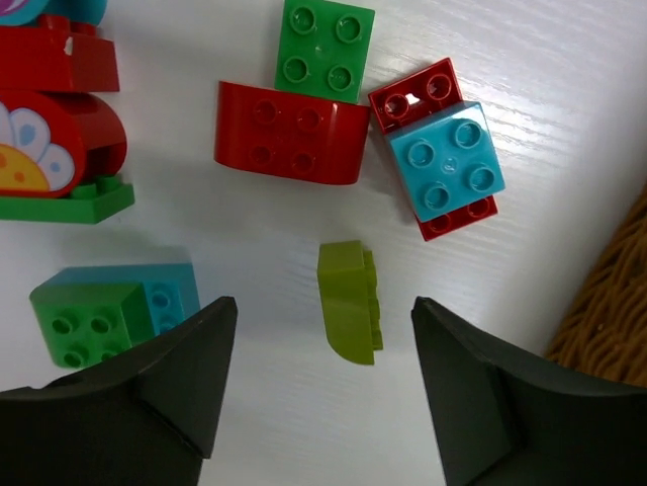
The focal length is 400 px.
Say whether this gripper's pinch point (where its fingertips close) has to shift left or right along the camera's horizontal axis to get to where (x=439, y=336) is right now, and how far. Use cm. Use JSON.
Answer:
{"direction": "right", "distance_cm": 3.6}

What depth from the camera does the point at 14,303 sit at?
20.0 cm

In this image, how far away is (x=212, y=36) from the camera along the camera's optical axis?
0.155 metres

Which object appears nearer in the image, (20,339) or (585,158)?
(585,158)

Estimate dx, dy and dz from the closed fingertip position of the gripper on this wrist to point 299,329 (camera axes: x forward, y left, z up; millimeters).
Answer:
(54, 13, -20)

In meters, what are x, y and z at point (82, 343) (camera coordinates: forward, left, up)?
(0.163, 0.103, -0.040)

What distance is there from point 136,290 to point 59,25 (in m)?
0.100

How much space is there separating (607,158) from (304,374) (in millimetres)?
175

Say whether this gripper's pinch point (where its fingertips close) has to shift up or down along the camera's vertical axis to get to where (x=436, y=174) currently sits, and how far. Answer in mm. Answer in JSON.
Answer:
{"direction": "up", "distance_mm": 46}

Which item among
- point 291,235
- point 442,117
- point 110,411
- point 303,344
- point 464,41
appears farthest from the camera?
point 303,344

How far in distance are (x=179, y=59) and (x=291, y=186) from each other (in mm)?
68

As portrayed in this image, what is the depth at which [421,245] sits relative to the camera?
0.606ft

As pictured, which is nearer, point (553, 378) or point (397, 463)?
point (553, 378)

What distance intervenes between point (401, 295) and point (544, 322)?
0.244 ft

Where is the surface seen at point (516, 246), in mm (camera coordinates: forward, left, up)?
(184, -86, 1)

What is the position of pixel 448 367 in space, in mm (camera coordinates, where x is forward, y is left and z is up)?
(114, -34, -34)

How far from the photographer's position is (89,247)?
18.9cm

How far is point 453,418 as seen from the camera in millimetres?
109

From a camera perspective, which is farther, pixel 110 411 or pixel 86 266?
pixel 86 266

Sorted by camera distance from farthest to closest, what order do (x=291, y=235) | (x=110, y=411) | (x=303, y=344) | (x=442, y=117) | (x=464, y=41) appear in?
1. (x=303, y=344)
2. (x=291, y=235)
3. (x=464, y=41)
4. (x=442, y=117)
5. (x=110, y=411)

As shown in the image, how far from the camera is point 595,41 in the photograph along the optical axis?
15.3cm

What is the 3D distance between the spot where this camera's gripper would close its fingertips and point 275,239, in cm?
5.0

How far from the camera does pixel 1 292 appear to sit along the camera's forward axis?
198 mm

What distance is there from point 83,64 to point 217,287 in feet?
0.347

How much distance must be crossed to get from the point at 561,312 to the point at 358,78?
150 mm

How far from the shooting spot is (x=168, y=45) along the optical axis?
15.6 centimetres

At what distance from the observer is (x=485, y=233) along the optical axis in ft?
0.597
